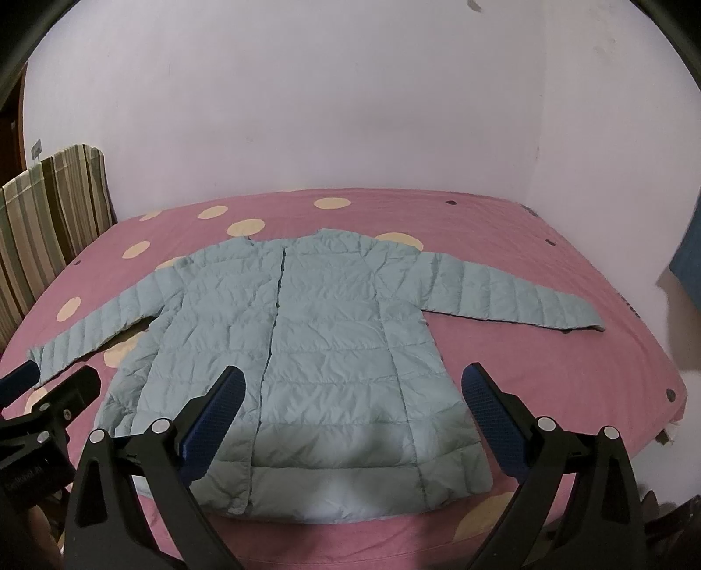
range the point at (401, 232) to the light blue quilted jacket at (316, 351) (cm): 39.7
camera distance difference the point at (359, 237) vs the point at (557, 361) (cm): 25.5
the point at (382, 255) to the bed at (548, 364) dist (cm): 35.4
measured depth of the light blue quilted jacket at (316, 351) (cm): 33.1
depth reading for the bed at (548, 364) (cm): 30.8
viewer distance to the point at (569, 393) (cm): 26.4
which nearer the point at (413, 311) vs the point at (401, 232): point at (413, 311)
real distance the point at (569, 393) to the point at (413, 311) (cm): 27.2
